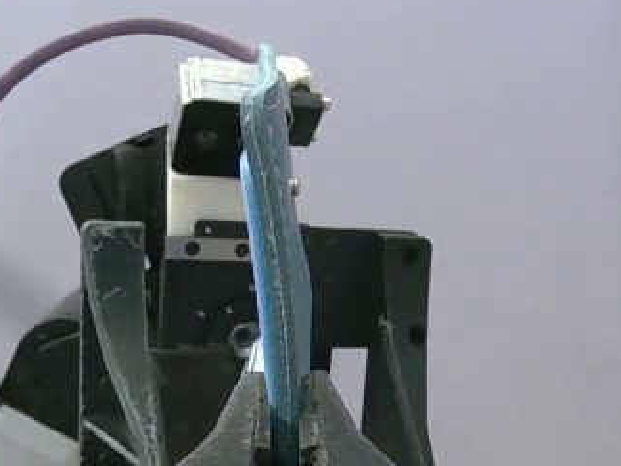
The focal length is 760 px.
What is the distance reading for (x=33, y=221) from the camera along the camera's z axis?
0.686 metres

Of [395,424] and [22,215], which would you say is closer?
[395,424]

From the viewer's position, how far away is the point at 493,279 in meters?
0.704

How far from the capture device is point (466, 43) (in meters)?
0.662

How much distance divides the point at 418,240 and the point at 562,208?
0.429 metres

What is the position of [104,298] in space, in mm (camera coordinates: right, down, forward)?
(-72, 23, 262)

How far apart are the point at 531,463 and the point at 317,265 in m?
0.529

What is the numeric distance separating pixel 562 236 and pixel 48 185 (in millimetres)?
469

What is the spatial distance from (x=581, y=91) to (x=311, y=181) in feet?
0.814

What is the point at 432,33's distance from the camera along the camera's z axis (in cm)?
65.9

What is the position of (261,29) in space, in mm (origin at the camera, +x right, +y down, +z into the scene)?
(-42, -171, 655)

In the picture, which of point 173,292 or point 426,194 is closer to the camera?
point 173,292

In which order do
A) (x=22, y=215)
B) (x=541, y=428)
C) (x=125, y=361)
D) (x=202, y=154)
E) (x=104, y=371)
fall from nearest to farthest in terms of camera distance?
(x=125, y=361)
(x=104, y=371)
(x=202, y=154)
(x=22, y=215)
(x=541, y=428)

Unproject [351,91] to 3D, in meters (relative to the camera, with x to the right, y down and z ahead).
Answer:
(0.035, -0.121, 0.668)

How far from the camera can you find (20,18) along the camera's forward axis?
649 mm

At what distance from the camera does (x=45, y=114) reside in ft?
2.188

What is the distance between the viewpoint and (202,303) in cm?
29.9

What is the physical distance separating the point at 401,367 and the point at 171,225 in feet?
0.346

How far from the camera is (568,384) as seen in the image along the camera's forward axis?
0.722 meters

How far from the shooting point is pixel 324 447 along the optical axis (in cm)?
10.0

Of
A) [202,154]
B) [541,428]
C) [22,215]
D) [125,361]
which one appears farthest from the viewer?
[541,428]

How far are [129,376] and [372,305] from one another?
104 mm

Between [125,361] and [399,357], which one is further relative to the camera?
[399,357]
